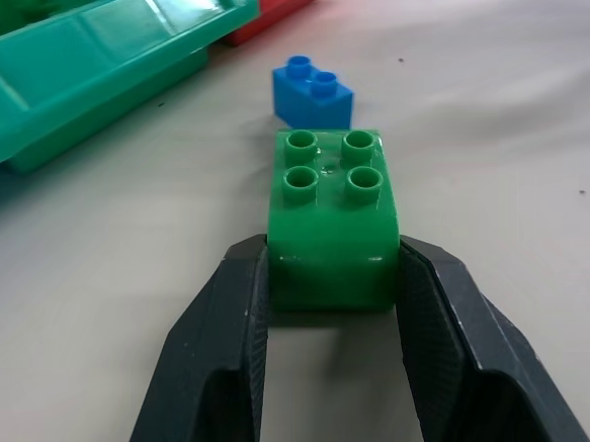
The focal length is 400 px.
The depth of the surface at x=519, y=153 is 143 millimetres.
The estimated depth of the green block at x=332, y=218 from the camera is 97 millimetres.
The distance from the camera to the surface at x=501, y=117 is 159 millimetres.
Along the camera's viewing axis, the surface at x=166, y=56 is 151 millimetres out.
